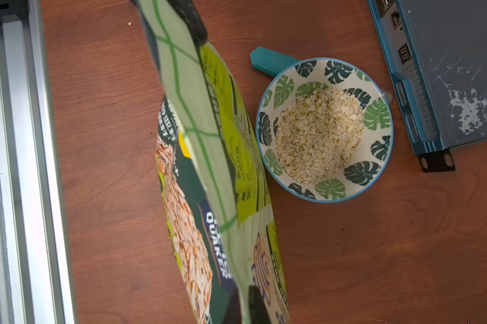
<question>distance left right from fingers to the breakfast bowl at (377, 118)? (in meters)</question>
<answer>right: 0.122 meters</answer>
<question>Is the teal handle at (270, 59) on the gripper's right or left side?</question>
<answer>right</answer>
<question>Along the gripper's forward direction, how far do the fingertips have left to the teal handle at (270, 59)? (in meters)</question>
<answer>0.232 meters</answer>
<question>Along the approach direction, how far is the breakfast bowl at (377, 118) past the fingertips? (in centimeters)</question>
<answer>17.3 centimeters</answer>
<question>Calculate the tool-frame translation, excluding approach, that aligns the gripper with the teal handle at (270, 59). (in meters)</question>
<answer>right: 0.022 meters and up: 0.057 meters</answer>
